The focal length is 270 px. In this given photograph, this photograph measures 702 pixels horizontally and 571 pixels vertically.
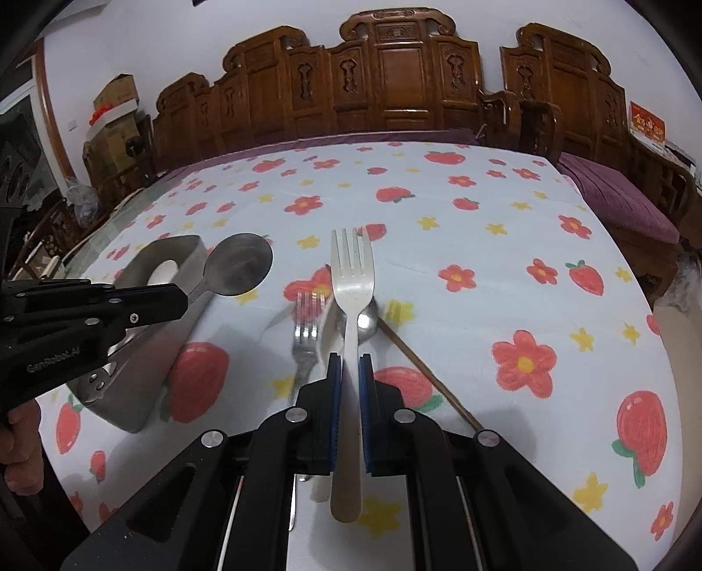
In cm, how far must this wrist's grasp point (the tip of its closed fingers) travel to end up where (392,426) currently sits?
5.4

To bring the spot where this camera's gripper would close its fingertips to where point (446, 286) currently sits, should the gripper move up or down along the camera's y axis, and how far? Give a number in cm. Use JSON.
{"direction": "up", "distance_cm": 4.5}

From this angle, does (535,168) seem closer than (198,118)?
Yes

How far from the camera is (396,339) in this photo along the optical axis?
0.197m

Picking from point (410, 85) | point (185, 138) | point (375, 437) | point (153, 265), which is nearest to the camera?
point (375, 437)

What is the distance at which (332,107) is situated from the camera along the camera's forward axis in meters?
1.048

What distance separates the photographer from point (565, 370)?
15.0 centimetres

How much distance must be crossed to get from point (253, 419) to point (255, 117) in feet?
4.945

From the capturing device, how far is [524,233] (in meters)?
0.263

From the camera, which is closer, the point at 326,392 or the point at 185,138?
the point at 326,392

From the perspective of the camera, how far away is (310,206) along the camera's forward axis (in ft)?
1.191

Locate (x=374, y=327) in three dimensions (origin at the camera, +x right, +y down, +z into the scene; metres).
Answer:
(0.019, 0.023, 0.204)

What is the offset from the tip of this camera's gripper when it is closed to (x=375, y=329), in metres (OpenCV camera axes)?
(0.019, -0.011, 0.075)

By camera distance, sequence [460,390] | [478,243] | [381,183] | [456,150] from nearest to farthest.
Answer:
[460,390]
[478,243]
[381,183]
[456,150]

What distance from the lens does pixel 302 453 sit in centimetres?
6.7

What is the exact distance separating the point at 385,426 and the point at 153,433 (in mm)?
208

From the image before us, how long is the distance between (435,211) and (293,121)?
1.186 m

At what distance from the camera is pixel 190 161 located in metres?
1.408

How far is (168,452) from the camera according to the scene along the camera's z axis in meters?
0.150

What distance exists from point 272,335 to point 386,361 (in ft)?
0.318

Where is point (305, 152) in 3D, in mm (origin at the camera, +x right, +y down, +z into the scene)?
(-104, -344, 576)

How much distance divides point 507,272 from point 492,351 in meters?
0.092

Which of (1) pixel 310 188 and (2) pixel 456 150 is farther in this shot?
(2) pixel 456 150

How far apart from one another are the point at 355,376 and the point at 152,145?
90.41 inches

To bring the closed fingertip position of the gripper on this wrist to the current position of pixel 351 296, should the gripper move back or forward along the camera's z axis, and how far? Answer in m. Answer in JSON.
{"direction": "forward", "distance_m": 0.020}

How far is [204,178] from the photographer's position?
617mm

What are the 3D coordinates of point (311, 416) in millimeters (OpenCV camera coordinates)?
(-12, 38, 79)
